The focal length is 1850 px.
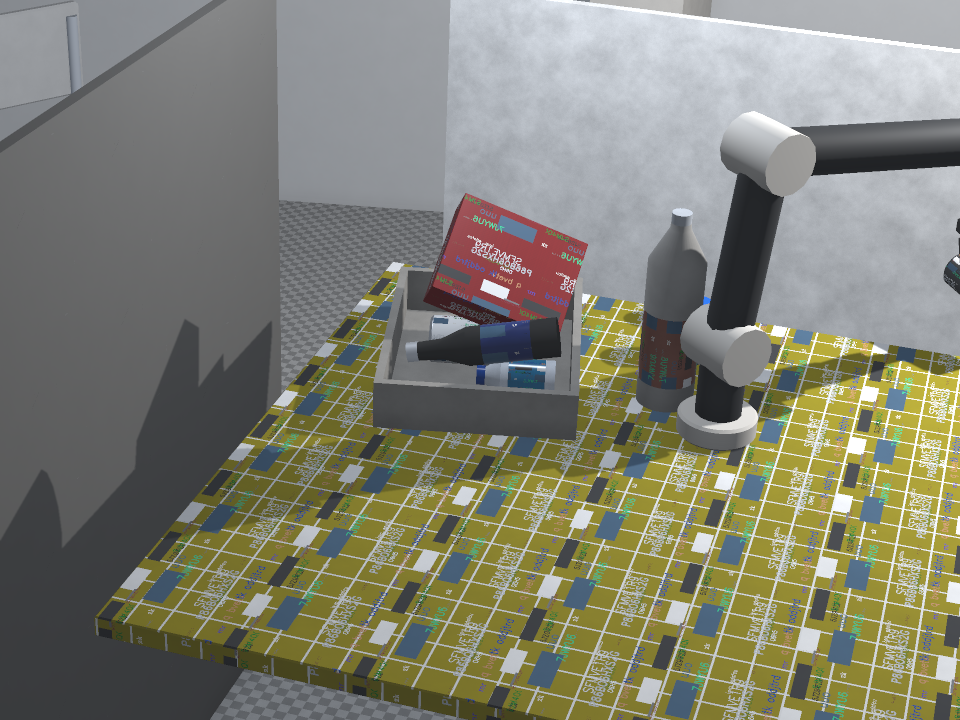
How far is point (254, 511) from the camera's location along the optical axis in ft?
8.25

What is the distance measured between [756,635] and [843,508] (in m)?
0.34

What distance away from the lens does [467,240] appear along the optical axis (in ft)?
9.30

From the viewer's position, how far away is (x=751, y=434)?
8.905 ft

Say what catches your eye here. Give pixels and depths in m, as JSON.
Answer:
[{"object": "bottle", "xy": [518, 374], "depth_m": 2.785}]

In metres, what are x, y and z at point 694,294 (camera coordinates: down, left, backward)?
(-0.096, -0.315, -2.715)

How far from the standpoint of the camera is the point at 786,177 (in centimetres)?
253.6

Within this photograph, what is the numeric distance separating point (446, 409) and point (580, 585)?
1.389ft

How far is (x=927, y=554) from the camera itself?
248.5 cm

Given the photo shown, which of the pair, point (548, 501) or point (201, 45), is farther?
point (201, 45)

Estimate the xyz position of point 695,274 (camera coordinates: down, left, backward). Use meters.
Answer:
(-0.125, -0.315, -2.698)

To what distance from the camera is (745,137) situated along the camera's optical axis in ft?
8.35

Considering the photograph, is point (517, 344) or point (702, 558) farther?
point (517, 344)

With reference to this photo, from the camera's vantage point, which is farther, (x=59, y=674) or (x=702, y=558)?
(x=59, y=674)

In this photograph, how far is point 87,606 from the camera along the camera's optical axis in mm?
2783

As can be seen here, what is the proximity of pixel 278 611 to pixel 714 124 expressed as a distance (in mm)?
1398

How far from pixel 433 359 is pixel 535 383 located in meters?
0.16

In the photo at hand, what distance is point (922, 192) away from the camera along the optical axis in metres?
3.24
